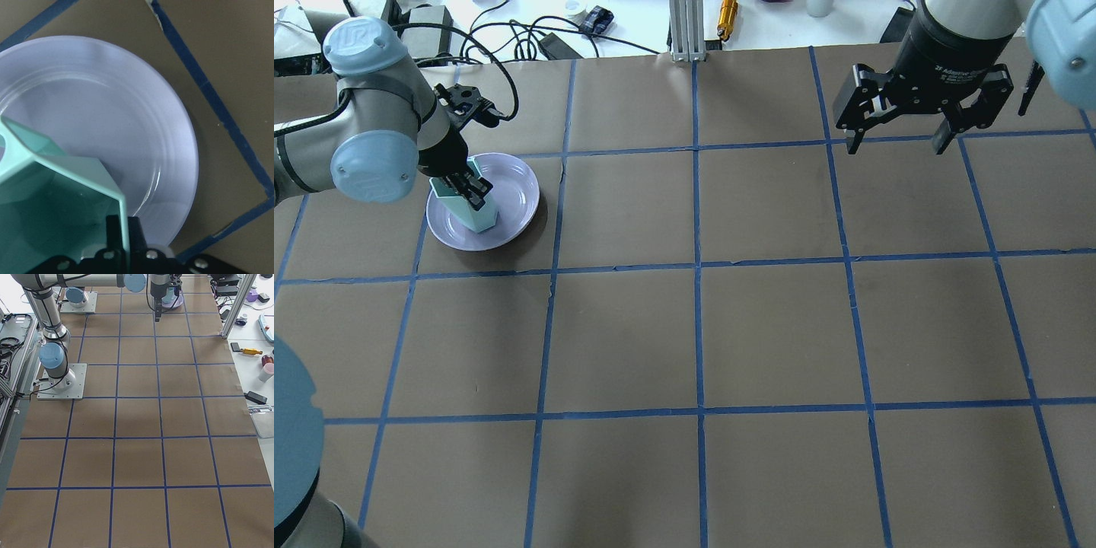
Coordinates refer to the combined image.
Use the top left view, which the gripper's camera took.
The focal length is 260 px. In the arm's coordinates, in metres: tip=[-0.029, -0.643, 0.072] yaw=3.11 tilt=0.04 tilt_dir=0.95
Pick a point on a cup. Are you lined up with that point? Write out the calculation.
Cup: pixel (32, 205)
Spot straight below the gripper: (117, 190)
Error right in the picture ≈ -0.071 m
Error up in the picture ≈ -0.005 m
Picture right, in the arm's axes = (cos(yaw), sin(yaw)) = (cos(3.11), sin(3.11)) = (-1.000, 0.032)
Picture up, in the arm's axes = (-sin(yaw), cos(yaw)) = (-0.032, -1.000)
Move = error right × picture right + error up × picture up = -0.071 × (-1.000, 0.032) + (-0.005) × (-0.032, -1.000) = (0.071, 0.003) m
Goal = tip + move = (-0.029, -0.643) + (0.071, 0.003) = (0.042, -0.640) m
Length of the move = √(0.071² + 0.003²) = 0.071 m
Lined up (within 0.02 m)? 0.071 ≥ 0.02, so no
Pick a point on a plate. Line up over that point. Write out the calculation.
Plate: pixel (100, 97)
Spot straight below the gripper: (117, 190)
Error right in the picture ≈ -0.014 m
Error up in the picture ≈ 0.083 m
Picture right, in the arm's axes = (cos(yaw), sin(yaw)) = (cos(3.11), sin(3.11)) = (-1.000, 0.032)
Picture up, in the arm's axes = (-sin(yaw), cos(yaw)) = (-0.032, -1.000)
Move = error right × picture right + error up × picture up = -0.014 × (-1.000, 0.032) + 0.083 × (-0.032, -1.000) = (0.011, -0.083) m
Goal = tip + move = (-0.029, -0.643) + (0.011, -0.083) = (-0.018, -0.726) m
Length of the move = √(0.011² + (-0.083)²) = 0.084 m
Lined up already (within 0.02 m)? 0.084 ≥ 0.02, so no
